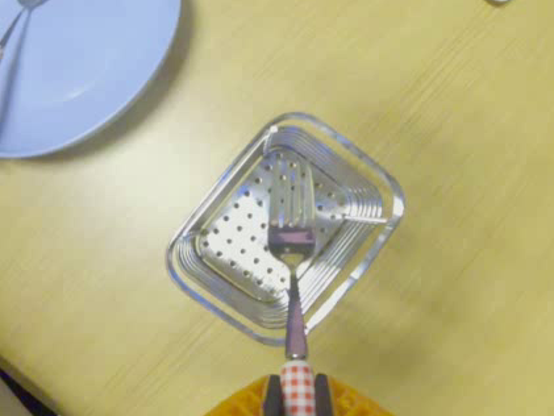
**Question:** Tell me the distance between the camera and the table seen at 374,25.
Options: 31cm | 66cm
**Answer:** 31cm

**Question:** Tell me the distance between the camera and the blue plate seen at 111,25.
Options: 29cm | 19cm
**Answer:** 29cm

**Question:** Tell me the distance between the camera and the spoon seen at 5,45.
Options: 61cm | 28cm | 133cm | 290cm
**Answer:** 28cm

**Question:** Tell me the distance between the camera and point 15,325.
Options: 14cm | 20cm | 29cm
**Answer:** 29cm

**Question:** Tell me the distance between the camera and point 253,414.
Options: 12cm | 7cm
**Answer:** 12cm

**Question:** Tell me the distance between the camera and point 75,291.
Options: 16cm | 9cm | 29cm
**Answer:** 29cm

